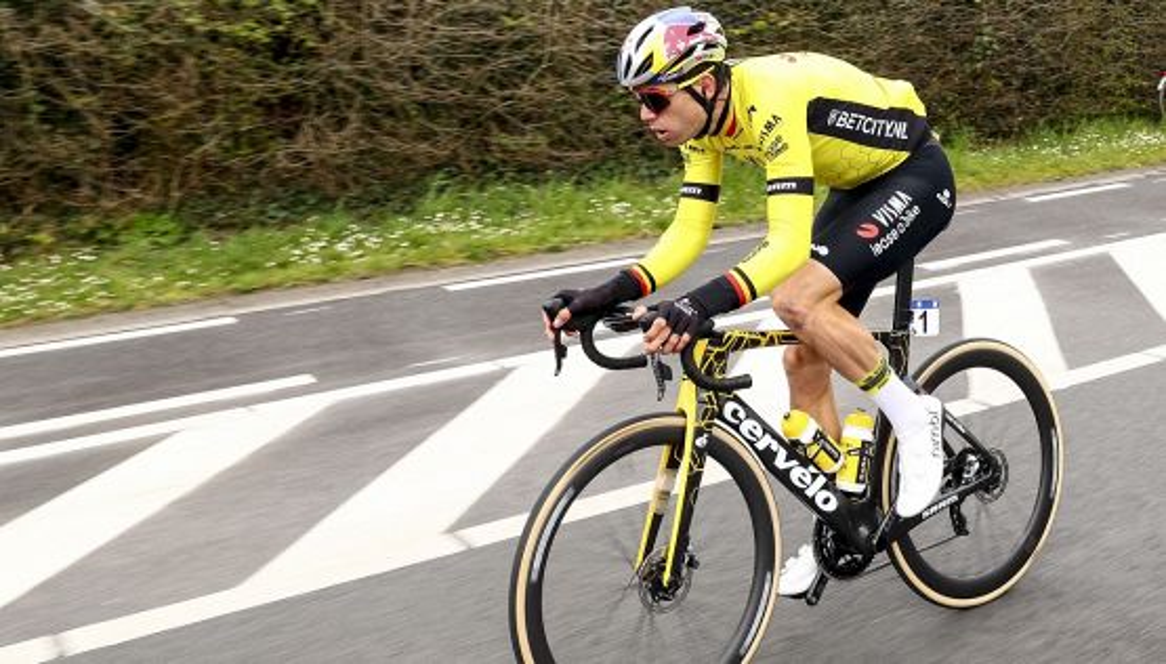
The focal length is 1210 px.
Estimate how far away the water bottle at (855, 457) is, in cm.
381.4
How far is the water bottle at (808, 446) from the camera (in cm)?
369.3
